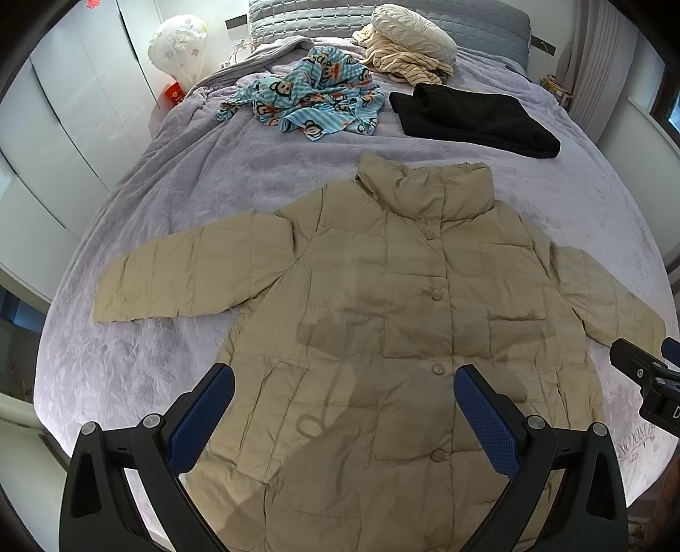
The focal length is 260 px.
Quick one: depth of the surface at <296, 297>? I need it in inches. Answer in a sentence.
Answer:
The camera is 13.6 inches from the surface at <296, 297>.
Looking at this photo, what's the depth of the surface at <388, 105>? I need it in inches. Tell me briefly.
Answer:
Roughly 25.2 inches.
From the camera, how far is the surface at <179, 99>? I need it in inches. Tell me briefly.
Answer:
Depth: 51.4 inches.
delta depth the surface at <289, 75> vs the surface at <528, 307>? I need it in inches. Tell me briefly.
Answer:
Roughly 8.0 inches.
